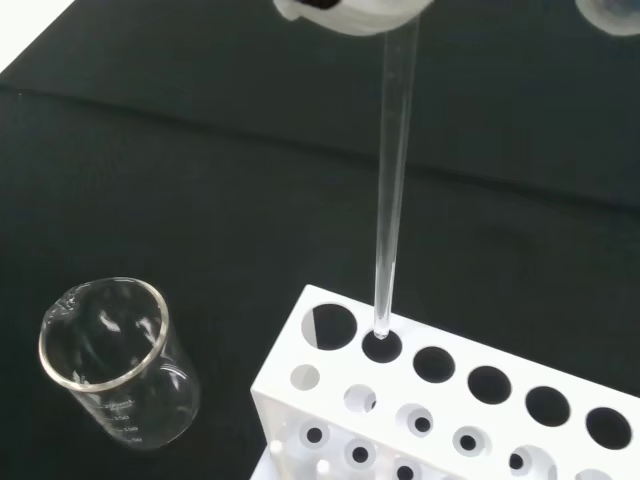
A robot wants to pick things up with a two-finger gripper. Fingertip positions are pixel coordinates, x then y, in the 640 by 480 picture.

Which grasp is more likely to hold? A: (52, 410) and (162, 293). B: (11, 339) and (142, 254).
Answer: A

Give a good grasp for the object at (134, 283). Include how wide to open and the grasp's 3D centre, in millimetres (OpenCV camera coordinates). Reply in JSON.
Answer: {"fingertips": [[43, 399], [185, 306]], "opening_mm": 90, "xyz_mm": [-118, 63, 354]}

